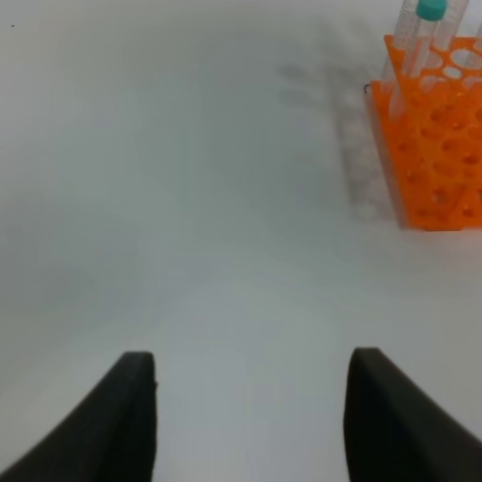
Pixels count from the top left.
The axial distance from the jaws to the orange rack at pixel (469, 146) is 28.4 cm.
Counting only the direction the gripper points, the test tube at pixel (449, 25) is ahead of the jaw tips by 33.3 cm.
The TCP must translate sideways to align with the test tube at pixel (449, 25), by 14.0 cm to the right.
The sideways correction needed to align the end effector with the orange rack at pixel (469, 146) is 14.7 cm to the right.
